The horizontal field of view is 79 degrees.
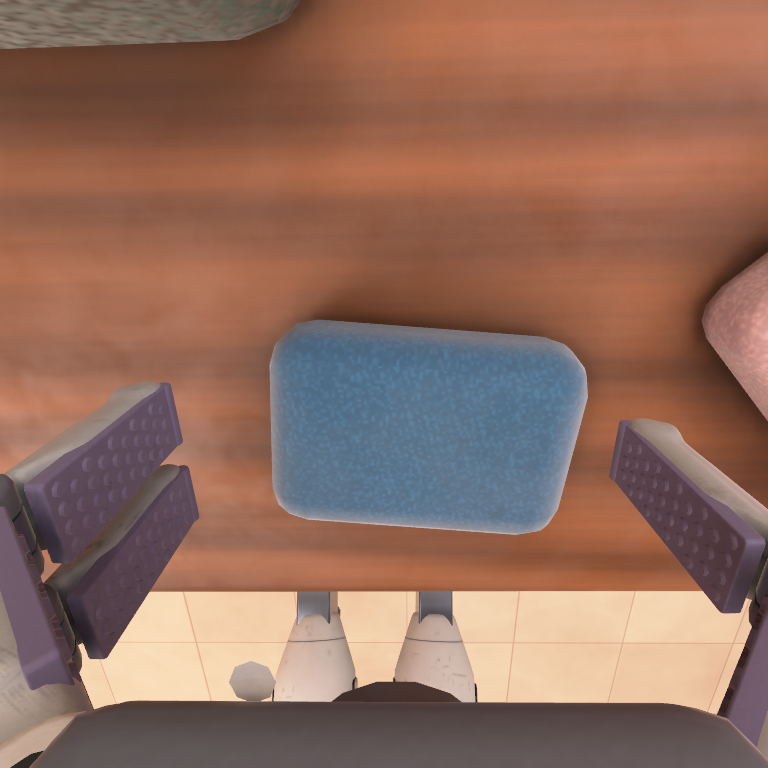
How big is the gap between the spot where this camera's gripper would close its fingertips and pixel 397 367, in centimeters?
4.8

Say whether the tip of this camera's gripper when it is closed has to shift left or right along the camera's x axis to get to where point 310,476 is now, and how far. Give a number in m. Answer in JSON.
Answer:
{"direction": "left", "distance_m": 0.034}

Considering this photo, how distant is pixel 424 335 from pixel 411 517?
3.04 inches

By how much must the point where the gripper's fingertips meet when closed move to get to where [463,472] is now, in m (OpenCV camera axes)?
(0.028, 0.017, 0.055)

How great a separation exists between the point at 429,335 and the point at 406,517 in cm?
7.8

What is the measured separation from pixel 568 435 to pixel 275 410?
0.116m

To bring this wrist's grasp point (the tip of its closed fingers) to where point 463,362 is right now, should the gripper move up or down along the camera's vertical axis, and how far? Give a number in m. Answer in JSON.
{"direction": "up", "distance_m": 0.027}

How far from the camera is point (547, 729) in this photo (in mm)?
19

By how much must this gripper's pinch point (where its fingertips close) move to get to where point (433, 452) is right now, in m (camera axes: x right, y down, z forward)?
(0.016, 0.008, 0.051)

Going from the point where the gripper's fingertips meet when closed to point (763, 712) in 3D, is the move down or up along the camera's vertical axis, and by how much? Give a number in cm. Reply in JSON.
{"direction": "down", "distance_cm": 2.1}

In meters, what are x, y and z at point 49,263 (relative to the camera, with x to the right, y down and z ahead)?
(-0.146, -0.053, 0.202)

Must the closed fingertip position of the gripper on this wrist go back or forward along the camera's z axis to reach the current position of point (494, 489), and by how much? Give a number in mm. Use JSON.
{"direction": "forward", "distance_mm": 58}

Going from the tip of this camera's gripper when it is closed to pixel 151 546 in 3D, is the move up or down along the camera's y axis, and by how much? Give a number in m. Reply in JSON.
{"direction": "down", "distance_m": 0.022}

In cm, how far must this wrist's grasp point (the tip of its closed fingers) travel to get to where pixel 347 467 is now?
6.0

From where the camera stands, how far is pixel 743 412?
22.2cm

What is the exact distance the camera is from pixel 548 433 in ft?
0.586

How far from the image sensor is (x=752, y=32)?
0.165 meters

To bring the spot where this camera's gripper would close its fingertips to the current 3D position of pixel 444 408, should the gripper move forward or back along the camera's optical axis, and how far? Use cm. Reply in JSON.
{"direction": "forward", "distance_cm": 4.4}

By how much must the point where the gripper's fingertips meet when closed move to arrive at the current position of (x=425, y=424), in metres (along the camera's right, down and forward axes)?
(0.012, -0.003, 0.047)

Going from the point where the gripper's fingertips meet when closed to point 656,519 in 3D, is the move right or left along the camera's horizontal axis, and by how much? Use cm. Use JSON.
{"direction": "right", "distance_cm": 6.0}
